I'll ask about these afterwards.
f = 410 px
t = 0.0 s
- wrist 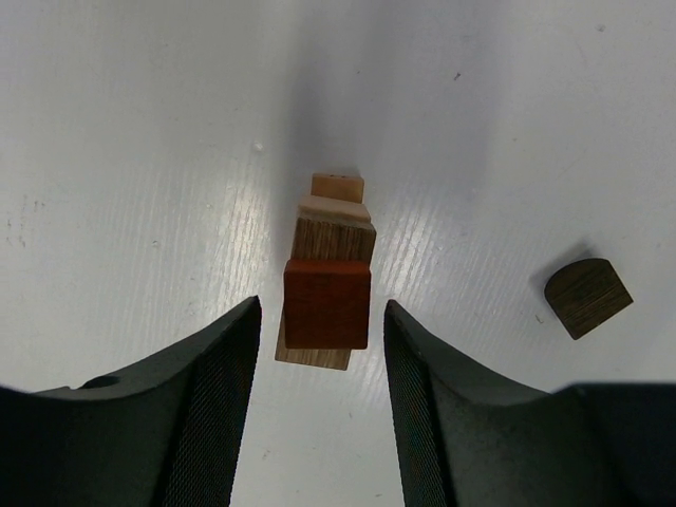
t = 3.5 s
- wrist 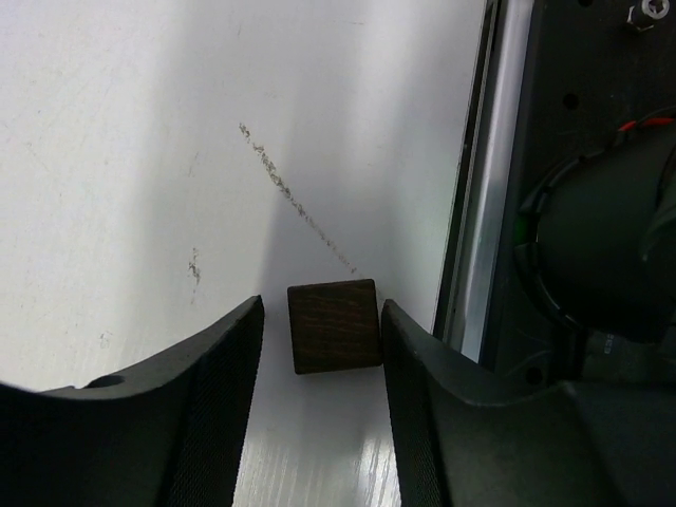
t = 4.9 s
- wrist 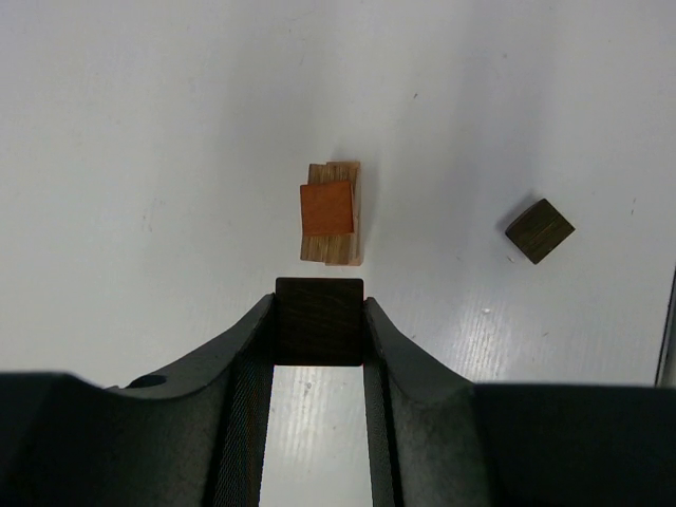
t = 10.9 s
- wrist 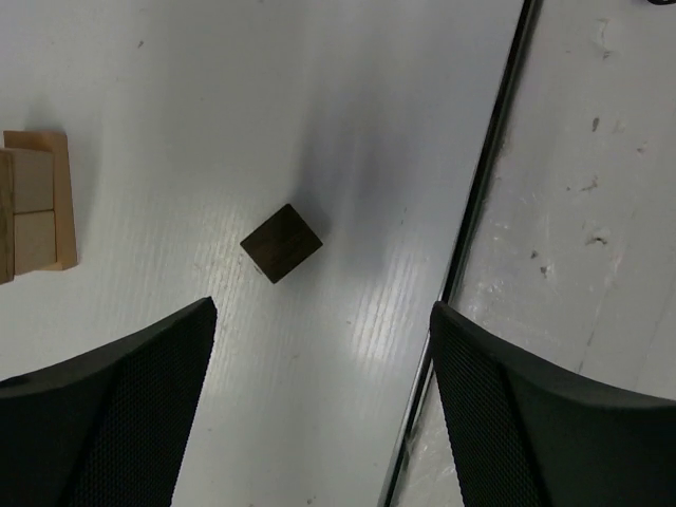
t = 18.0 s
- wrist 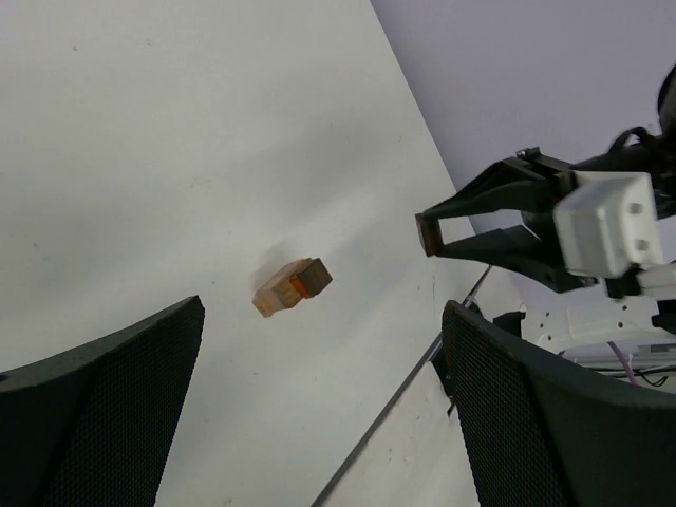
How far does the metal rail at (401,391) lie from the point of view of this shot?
Around 0.631 meters
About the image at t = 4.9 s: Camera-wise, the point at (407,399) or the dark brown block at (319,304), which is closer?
The point at (407,399)
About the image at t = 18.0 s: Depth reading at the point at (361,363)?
Around 0.582 meters
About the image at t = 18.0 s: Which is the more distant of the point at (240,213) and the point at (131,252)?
The point at (240,213)
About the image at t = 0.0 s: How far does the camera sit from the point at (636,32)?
Around 0.186 meters
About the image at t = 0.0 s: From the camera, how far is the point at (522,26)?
Around 0.184 meters
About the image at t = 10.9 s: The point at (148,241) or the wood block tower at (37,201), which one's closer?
The wood block tower at (37,201)
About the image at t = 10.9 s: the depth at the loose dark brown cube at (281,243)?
Around 0.224 meters
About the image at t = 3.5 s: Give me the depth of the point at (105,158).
Around 0.156 meters
